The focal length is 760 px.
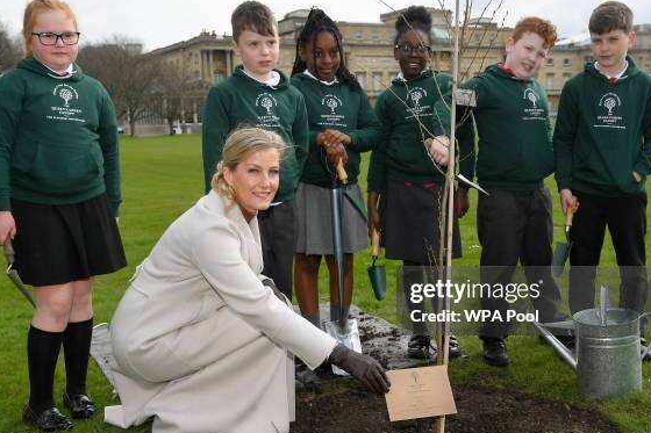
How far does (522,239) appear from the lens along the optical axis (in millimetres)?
4761

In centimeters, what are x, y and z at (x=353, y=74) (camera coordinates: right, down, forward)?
(18, -87, 470)

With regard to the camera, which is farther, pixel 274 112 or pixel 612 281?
pixel 612 281

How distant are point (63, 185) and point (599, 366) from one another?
2.92 meters

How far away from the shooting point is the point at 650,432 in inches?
144

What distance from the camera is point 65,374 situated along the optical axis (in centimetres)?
458

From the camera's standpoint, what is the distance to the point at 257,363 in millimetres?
3491

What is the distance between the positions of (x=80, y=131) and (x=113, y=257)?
2.21 ft

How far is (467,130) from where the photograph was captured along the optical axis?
471cm

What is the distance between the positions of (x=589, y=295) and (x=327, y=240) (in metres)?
1.91

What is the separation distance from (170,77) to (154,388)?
78382 millimetres

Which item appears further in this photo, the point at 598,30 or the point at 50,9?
the point at 598,30

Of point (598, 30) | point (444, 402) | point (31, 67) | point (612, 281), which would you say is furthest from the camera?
point (612, 281)

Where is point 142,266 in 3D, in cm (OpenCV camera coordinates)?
(-90, 24, 374)

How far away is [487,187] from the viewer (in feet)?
15.3

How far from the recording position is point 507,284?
15.8 feet

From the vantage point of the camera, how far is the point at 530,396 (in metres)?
4.14

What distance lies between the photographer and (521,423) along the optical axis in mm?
3727

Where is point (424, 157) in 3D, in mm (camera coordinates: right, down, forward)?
(602, -359, 4611)

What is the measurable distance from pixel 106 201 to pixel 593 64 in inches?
119

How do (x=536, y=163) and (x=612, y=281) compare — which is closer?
(x=536, y=163)

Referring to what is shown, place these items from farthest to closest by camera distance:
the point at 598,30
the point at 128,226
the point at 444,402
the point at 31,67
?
the point at 128,226
the point at 598,30
the point at 31,67
the point at 444,402

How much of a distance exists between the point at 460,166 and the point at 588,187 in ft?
2.63
